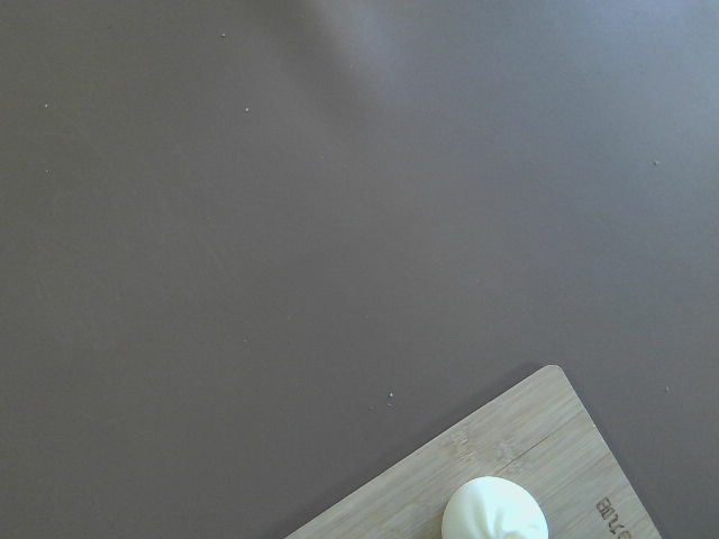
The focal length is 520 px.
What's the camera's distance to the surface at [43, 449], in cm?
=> The depth is 29 cm.
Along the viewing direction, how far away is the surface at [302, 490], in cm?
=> It's roughly 31 cm from the lens.
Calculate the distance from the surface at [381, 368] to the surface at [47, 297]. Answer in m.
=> That's roughly 0.21 m.
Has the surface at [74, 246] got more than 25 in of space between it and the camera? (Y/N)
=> N
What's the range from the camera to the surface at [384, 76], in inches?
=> The camera is 15 in from the surface at [384, 76].
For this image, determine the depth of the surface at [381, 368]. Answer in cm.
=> Approximately 34 cm.
